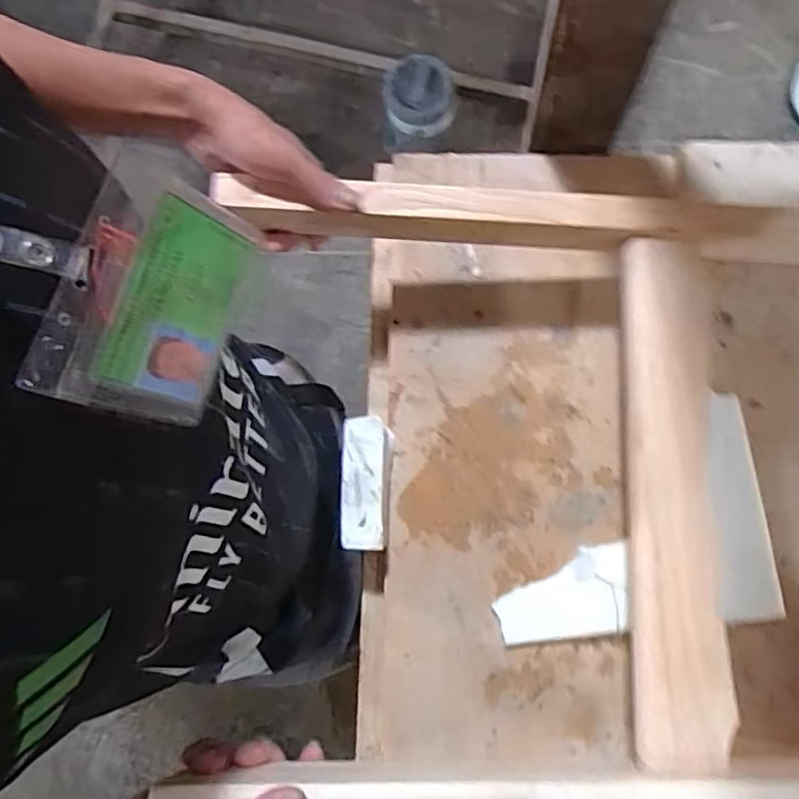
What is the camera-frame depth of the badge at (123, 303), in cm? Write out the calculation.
Opposite edges: (162, 151), (63, 400)
Actual size across the line of sight: about 11.6 cm
Apparent size = sqrt((162 - 63)^2 + (400 - 151)^2) = 268 px
Focal length: about 630 px
Depth = focal length * actual size / apparent size = 630 * 11.6 / 268 = 27.3 cm
